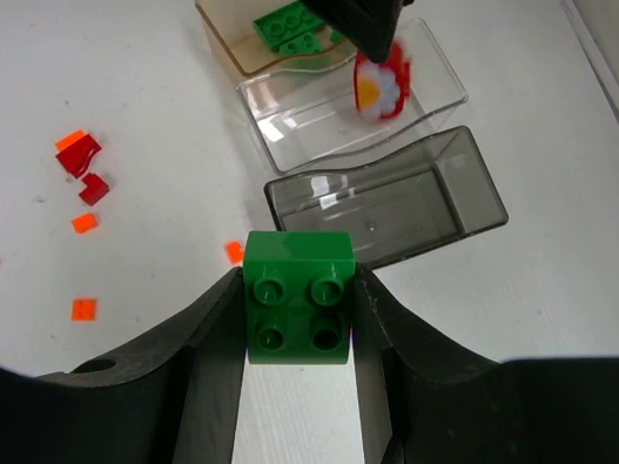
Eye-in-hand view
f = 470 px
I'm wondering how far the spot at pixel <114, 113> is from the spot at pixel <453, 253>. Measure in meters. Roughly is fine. 0.31 metres
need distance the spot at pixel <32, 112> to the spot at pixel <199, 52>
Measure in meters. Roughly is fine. 0.15 metres
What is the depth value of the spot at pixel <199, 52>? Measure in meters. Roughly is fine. 0.41 metres
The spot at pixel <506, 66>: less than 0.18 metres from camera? nope
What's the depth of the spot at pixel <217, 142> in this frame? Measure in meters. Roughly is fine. 0.40 metres
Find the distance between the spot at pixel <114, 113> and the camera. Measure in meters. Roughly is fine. 0.39 metres
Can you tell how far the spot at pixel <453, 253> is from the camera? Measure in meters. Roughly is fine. 0.39 metres
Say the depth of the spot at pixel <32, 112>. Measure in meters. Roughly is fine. 0.39 metres
